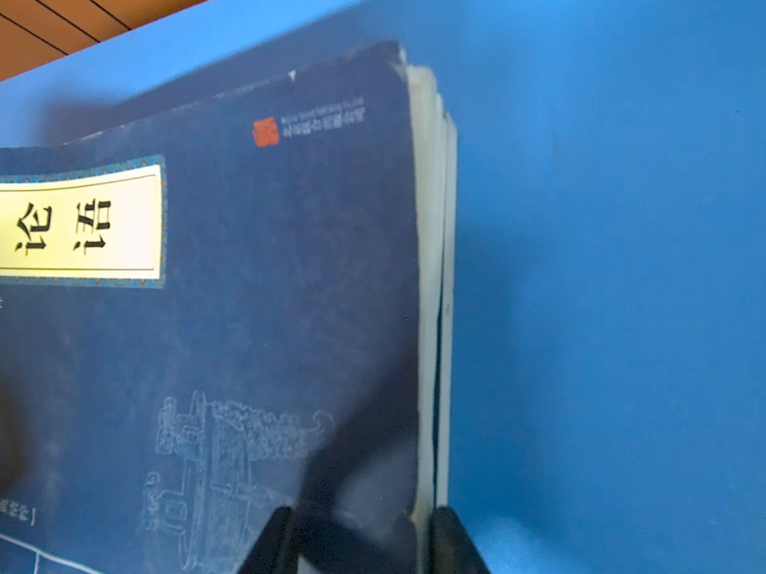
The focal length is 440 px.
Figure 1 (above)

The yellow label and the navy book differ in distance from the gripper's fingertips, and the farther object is the yellow label.
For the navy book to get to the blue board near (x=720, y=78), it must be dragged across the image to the right.
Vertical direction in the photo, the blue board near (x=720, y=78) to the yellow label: down.
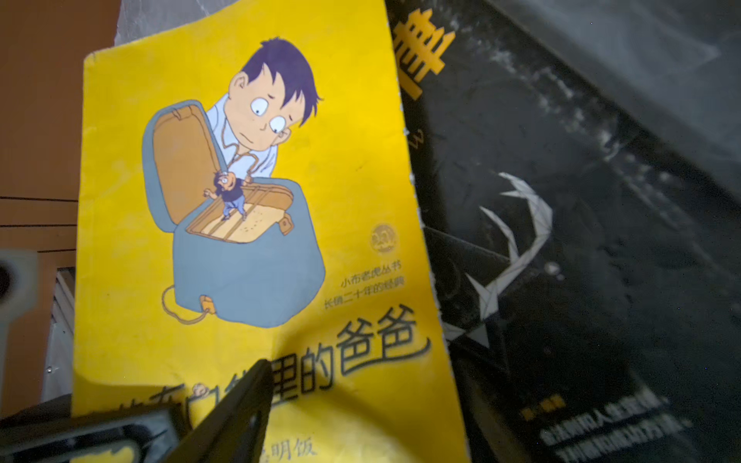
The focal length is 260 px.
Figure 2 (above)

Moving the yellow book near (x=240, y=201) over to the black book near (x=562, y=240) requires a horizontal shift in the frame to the right.
